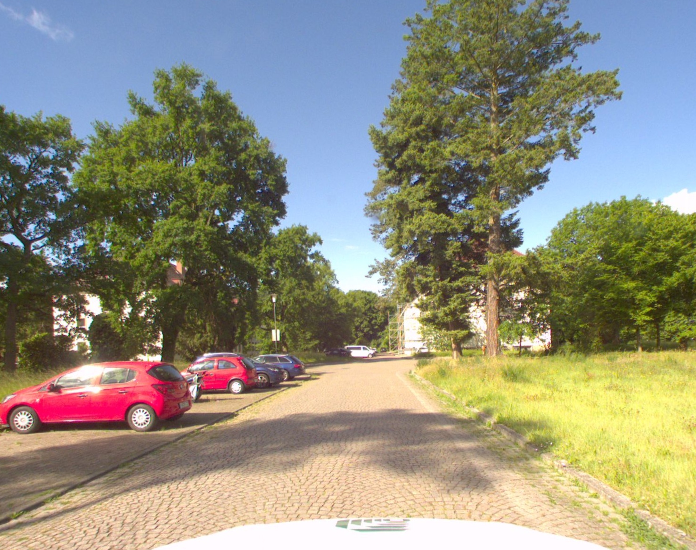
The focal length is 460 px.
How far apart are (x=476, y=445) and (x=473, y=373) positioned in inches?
442

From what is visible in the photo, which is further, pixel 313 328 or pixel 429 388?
pixel 313 328

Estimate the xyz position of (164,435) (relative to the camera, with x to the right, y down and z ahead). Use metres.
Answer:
(-3.64, 3.16, 8.86)

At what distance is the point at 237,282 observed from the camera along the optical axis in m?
41.4

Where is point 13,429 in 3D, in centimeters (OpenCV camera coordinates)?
(-747, 344, 1016)

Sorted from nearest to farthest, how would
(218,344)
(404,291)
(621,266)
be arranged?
(404,291) → (621,266) → (218,344)

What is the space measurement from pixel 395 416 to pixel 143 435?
5.21 metres

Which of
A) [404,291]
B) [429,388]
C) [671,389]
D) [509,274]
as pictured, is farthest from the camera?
[404,291]

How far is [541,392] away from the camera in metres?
11.7

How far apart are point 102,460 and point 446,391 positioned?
1042cm

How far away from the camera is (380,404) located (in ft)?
39.3

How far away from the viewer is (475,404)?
10.6 m

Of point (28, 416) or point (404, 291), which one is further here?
point (404, 291)

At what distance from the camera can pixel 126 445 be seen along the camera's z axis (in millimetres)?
8036

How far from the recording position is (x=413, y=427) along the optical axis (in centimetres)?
825

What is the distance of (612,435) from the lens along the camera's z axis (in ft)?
18.7

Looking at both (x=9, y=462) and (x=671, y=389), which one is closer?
(x=9, y=462)

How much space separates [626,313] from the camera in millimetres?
34978

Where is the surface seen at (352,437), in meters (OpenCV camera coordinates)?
(0.08, 2.71, 7.43)

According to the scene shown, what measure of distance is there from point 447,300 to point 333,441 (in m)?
25.2

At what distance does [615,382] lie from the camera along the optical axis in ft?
42.9

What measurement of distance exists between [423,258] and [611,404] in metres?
26.1

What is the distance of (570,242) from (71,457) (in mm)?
60893
